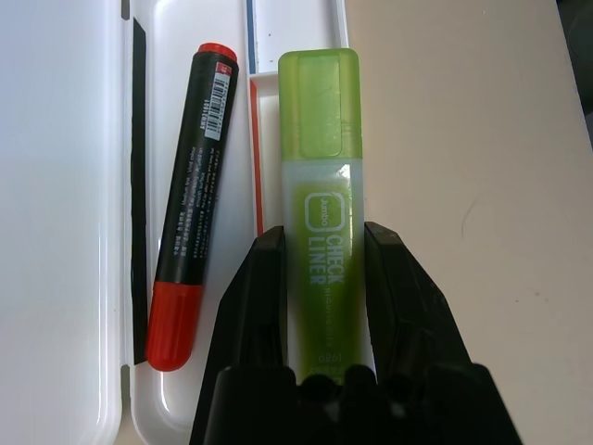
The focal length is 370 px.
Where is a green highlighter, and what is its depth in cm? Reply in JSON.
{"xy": [318, 81], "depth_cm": 11.2}
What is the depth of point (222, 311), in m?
0.082
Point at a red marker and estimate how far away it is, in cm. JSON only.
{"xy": [178, 289], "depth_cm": 13.2}
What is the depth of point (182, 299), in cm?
13.2
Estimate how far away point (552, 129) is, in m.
0.144
